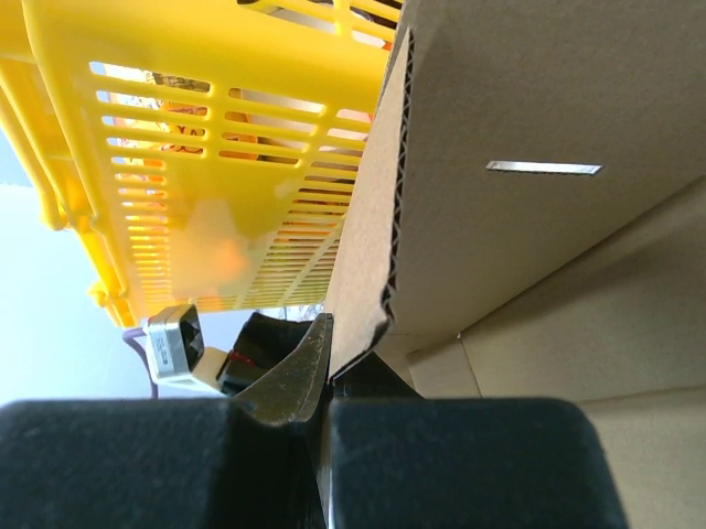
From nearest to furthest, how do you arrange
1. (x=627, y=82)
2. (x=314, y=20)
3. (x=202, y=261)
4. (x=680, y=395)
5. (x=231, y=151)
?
1. (x=627, y=82)
2. (x=680, y=395)
3. (x=314, y=20)
4. (x=231, y=151)
5. (x=202, y=261)

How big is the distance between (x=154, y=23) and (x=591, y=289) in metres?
0.20

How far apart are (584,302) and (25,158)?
9.94 inches

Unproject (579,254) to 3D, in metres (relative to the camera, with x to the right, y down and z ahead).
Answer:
(0.102, -0.006, 0.196)

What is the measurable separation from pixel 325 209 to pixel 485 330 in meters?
0.13

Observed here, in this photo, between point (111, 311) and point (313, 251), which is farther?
point (111, 311)

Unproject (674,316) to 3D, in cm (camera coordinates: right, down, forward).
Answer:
(11.5, 1.8, 15.5)

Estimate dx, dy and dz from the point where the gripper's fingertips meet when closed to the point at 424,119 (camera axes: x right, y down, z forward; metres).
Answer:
(0.024, -0.059, -0.034)

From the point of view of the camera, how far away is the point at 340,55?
18.2cm

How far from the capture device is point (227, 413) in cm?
3.8

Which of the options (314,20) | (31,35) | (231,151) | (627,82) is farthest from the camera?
(231,151)

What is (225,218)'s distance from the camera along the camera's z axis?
0.28 metres

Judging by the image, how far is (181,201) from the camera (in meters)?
0.25

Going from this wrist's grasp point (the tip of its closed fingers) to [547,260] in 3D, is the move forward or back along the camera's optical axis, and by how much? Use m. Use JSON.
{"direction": "forward", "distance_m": 0.045}

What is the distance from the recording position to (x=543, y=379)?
221 mm

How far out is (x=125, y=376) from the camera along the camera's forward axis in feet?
2.58

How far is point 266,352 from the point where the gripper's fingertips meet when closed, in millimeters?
234

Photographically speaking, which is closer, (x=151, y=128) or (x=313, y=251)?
(x=151, y=128)

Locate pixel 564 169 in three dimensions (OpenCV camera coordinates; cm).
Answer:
(6.5, -3.1, 13.4)

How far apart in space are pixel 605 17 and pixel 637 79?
0.070 feet

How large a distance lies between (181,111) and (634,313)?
20.9 cm

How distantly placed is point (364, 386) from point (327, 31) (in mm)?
164

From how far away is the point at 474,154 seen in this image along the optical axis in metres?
0.13

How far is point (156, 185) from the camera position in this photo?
23.4 cm

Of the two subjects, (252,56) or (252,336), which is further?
(252,336)

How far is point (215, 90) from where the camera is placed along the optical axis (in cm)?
17.6

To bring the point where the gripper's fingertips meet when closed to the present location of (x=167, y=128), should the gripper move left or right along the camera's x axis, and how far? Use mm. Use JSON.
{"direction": "left", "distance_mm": 81}
